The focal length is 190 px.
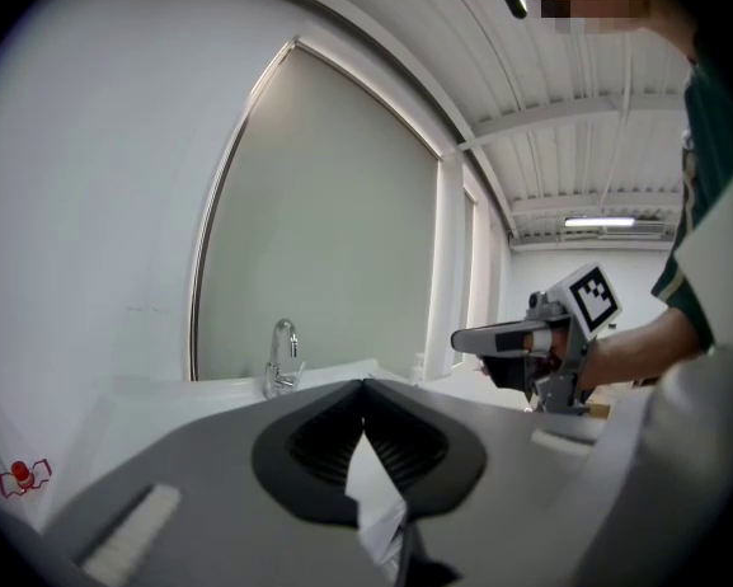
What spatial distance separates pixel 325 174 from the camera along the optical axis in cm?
81.1

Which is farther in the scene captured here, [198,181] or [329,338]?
[329,338]

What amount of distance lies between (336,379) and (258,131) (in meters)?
1.065

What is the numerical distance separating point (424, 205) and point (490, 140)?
104.7 cm

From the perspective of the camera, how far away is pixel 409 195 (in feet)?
4.252

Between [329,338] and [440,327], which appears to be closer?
[329,338]

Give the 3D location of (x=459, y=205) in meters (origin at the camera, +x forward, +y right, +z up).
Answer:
(1.578, 0.860, 0.806)

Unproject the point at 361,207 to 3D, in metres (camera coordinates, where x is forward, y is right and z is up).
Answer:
(0.976, -0.025, 0.464)

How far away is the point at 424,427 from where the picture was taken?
2.50 inches

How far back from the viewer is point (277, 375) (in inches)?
19.78

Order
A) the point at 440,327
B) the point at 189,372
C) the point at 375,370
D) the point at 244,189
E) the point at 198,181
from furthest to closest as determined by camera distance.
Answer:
the point at 440,327, the point at 375,370, the point at 244,189, the point at 189,372, the point at 198,181

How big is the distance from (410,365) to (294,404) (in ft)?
4.836

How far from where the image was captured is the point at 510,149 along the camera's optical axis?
1603 mm

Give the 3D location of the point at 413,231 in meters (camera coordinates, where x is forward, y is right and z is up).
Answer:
(1.335, 0.344, 0.447)

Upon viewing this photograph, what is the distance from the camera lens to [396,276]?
1.221m

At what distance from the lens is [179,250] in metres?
0.357

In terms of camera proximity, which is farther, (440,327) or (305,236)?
(440,327)

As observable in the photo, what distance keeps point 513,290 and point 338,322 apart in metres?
4.212

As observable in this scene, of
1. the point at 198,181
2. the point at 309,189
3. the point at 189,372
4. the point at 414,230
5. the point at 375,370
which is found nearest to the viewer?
the point at 198,181

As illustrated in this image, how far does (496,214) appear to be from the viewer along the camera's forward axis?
2610mm

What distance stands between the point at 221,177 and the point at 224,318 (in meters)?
0.512

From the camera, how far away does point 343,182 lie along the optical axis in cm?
88.5

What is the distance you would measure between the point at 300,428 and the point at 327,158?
1.047 meters
